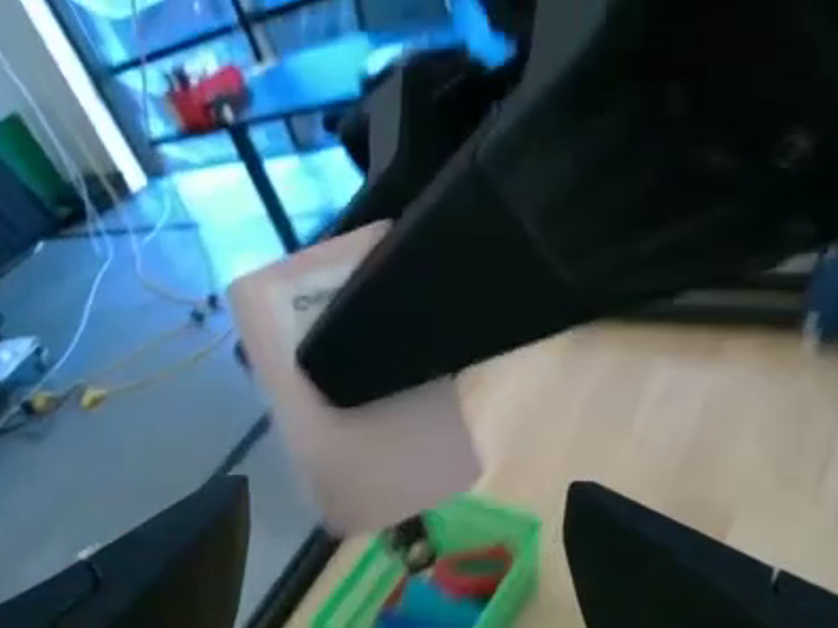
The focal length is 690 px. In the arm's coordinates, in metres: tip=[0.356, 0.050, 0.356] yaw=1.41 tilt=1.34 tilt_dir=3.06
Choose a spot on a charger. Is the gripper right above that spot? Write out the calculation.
Charger: pixel (366, 414)
Where the gripper would land: (403, 508)
Gap right in the picture ≈ -0.001 m
Gap up in the picture ≈ 0.008 m
Picture right, in the arm's axes = (cos(yaw), sin(yaw)) = (cos(1.41), sin(1.41)) = (0.160, 0.987)
Picture up, in the arm's axes = (-sin(yaw), cos(yaw)) = (-0.987, 0.160)
Move = gap right × picture right + gap up × picture up = -0.001 × (0.160, 0.987) + 0.008 × (-0.987, 0.160) = (-0.008, 0.000) m
New position = tip + move = (0.356, 0.050) + (-0.008, 0.000) = (0.348, 0.050) m
Length of the move = √((-0.008)² + 0.000²) = 0.008 m
Lined up (within 0.02 m)? 0.008 < 0.02, so yes
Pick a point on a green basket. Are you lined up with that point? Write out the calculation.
Green basket: pixel (430, 599)
Where the gripper would land: (403, 508)
Gap right in the picture ≈ -0.056 m (measured in the arm's xy plane; from this camera angle, the point appears right of the landing spot)
Gap up in the picture ≈ 0.241 m (measured in the arm's xy plane; from this camera angle, the point appears below the landing spot)
Picture right, in the arm's axes = (cos(yaw), sin(yaw)) = (cos(1.41), sin(1.41)) = (0.160, 0.987)
Picture up, in the arm's axes = (-sin(yaw), cos(yaw)) = (-0.987, 0.160)
Move = gap right × picture right + gap up × picture up = -0.056 × (0.160, 0.987) + 0.241 × (-0.987, 0.160) = (-0.247, -0.017) m
New position = tip + move = (0.356, 0.050) + (-0.247, -0.017) = (0.109, 0.033) m
Length of the move = √((-0.247)² + (-0.017)²) = 0.248 m
Lined up (within 0.02 m)? 0.248 ≥ 0.02, so no
